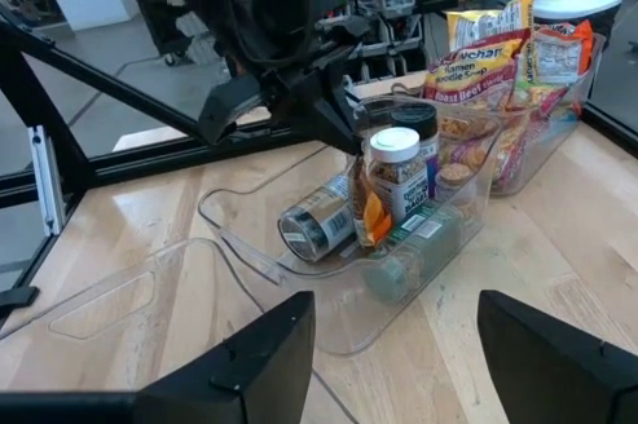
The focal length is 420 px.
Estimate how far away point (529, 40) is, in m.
0.475
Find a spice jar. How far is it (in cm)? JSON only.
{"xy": [397, 172], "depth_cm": 36.7}
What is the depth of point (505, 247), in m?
0.408
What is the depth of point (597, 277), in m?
0.363
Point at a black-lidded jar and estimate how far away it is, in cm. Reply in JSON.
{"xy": [414, 115], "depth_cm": 39.7}
